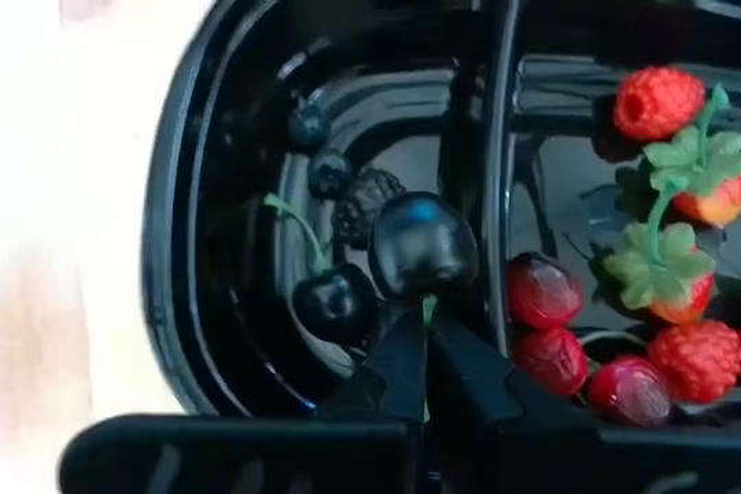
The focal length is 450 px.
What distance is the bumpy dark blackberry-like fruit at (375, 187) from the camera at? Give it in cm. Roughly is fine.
About 15 centimetres.
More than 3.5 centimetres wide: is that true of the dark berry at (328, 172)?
Nope
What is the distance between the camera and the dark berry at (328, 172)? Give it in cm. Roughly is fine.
The depth is 15 centimetres.
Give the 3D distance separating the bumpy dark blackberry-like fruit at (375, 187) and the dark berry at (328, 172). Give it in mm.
Approximately 16 millimetres.
